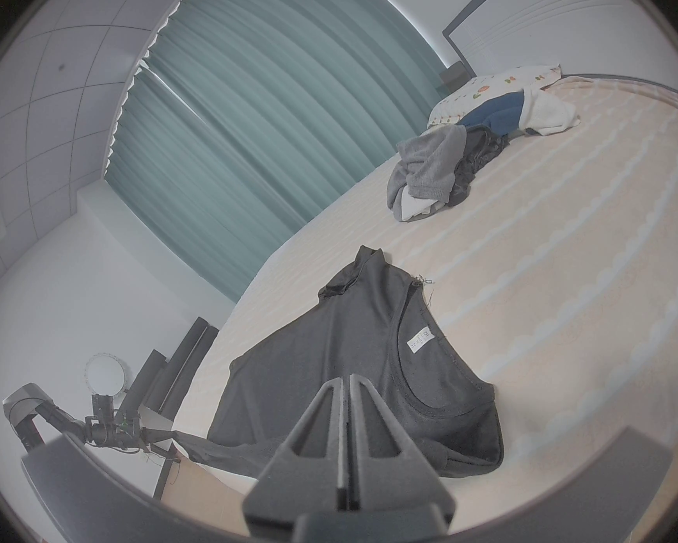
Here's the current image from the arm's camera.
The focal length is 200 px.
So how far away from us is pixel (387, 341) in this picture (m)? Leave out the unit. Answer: 0.252
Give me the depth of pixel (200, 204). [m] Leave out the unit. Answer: 1.795
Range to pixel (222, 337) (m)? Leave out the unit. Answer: 0.953
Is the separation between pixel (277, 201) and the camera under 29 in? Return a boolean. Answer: False
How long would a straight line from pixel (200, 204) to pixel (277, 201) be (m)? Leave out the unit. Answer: 0.886
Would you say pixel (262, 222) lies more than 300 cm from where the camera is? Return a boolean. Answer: False
